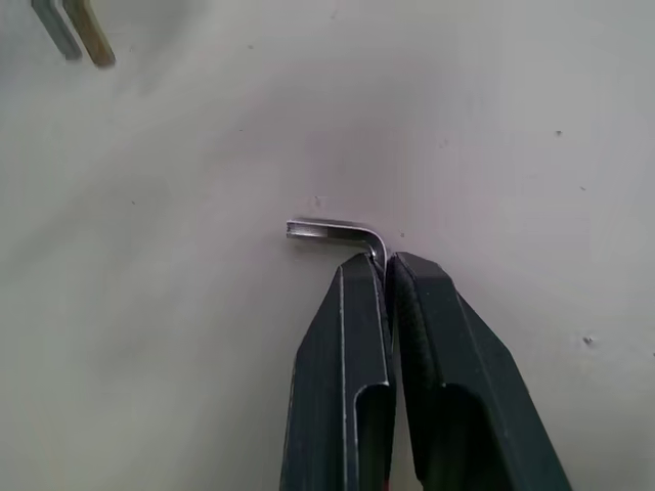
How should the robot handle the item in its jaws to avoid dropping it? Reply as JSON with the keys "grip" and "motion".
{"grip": "keep the jaws firmly closed so it can't slip or twist", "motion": "move slowly and keep the free end from catching on the surface"}
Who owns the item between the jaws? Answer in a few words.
Can't tell from the photo.
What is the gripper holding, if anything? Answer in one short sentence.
It is holding a thin, bent metal rod that looks like a hex key.
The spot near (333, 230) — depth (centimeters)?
approximately 10.4 cm
